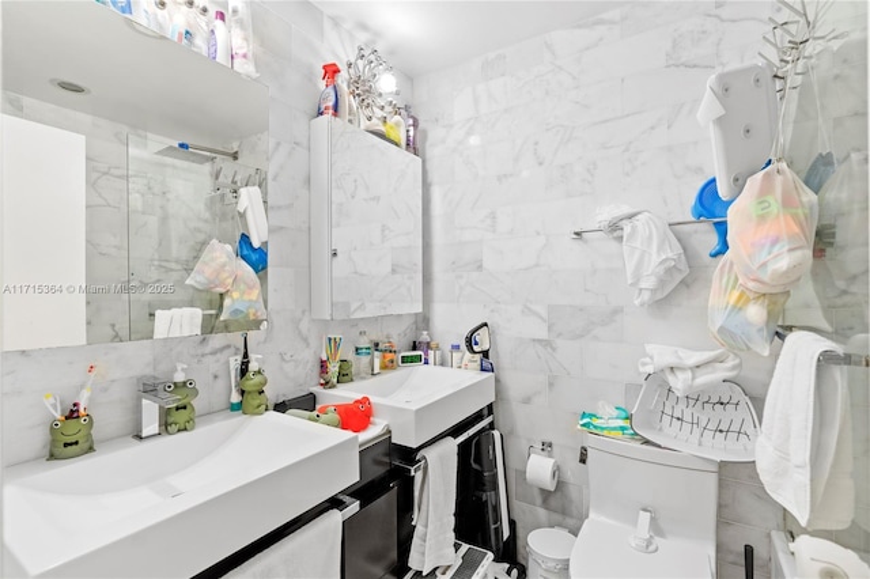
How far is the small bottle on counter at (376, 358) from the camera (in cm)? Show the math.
Edge pixels: (378, 341), (376, 374)
True span ≈ 15.7 cm
Apparent span = √((378 - 376)² + (374 - 341)²) = 33 px
Focal length ≈ 410 px
Distance = focal length · true span / apparent span = 410 · 15.7 / 33 = 195.1 cm
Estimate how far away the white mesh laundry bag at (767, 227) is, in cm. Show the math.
Edge pixels: (773, 162), (772, 294)
True span ≈ 31.5 cm
Apparent span = √((773 - 772)² + (294 - 162)²) = 132 px
Distance = focal length · true span / apparent span = 410 · 31.5 / 132 = 97.8 cm
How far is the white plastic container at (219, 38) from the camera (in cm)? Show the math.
Edge pixels: (219, 9), (221, 64)
True span ≈ 17.7 cm
Apparent span = √((221 - 219)² + (64 - 9)²) = 55 px
Distance = focal length · true span / apparent span = 410 · 17.7 / 55 = 131.9 cm
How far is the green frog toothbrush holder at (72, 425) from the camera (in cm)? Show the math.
Edge pixels: (83, 390), (83, 455)
True span ≈ 16.2 cm
Apparent span = 455 - 390 = 65 px
Distance = focal length · true span / apparent span = 410 · 16.2 / 65 = 102.2 cm
